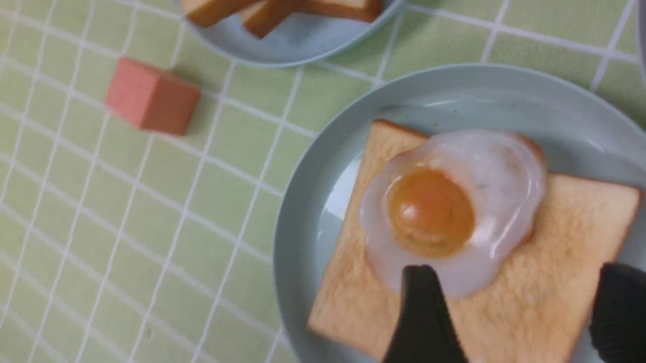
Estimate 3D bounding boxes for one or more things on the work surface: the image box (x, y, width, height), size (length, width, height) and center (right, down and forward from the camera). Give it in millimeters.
1. red cube: [105, 57, 96, 79], [42, 38, 36], [-107, -55, 303] mm

